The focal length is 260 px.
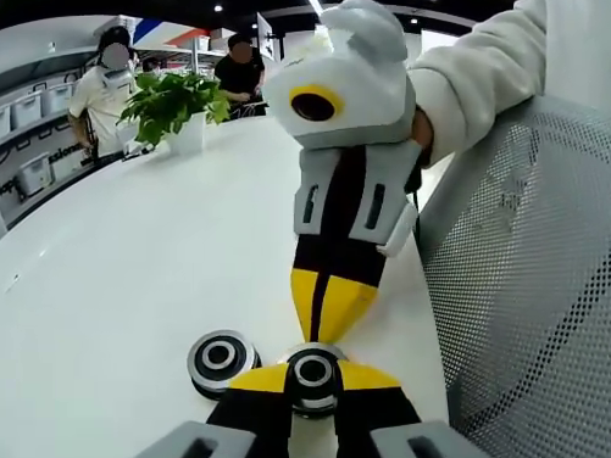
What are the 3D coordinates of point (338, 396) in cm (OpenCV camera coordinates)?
(1.2, 6.6, 8.5)

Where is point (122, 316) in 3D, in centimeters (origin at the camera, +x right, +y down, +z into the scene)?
(-16.3, 7.2, 17.5)

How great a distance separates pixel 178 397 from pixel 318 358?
0.302 feet

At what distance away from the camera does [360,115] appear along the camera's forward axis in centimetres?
12.0

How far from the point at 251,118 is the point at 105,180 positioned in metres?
1.142

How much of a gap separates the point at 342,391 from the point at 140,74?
90.3 cm

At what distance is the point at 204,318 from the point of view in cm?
17.6

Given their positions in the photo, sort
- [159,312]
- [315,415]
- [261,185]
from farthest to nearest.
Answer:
[261,185], [159,312], [315,415]

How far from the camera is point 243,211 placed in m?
0.332

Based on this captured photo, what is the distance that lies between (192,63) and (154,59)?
59.8 centimetres

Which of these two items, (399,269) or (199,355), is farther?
(399,269)

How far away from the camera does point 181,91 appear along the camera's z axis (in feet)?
2.042

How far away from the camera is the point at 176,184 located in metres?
0.471

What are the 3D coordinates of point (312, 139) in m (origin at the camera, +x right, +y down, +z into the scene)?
(0.004, -0.057, 0.157)

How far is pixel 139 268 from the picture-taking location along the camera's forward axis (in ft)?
0.770

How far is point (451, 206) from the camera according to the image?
23.8 centimetres

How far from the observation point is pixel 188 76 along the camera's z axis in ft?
2.137

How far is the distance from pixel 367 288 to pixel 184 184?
0.444 m

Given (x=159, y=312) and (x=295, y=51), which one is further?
(x=159, y=312)

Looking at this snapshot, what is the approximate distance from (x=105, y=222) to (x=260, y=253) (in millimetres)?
332

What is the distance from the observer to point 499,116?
190mm

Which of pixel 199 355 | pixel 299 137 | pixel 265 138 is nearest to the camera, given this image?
pixel 199 355

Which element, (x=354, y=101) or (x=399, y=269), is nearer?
(x=354, y=101)
